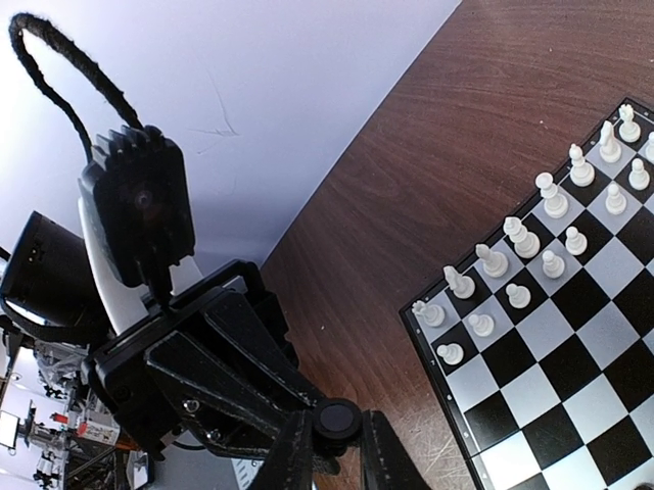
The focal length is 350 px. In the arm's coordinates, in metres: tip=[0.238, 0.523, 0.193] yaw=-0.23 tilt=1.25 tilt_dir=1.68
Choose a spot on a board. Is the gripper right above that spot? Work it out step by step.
Board: at (546, 400)
Spot straight below the gripper: (338, 428)
Offset right in the picture ≈ 0.026 m
Offset up in the picture ≈ 0.017 m
Picture right, in the arm's axes = (cos(yaw), sin(yaw)) = (cos(-0.23), sin(-0.23)) = (0.974, -0.228)
Picture up, in the arm's axes = (-sin(yaw), cos(yaw)) = (0.228, 0.974)
Move = offset right × picture right + offset up × picture up = 0.026 × (0.974, -0.228) + 0.017 × (0.228, 0.974) = (0.029, 0.011) m
Goal = tip + move = (0.238, 0.523) + (0.029, 0.011) = (0.267, 0.534) m
Distance to move = √(0.029² + 0.011²) = 0.031 m
Lined up (within 0.02 m)? 0.031 ≥ 0.02, so no
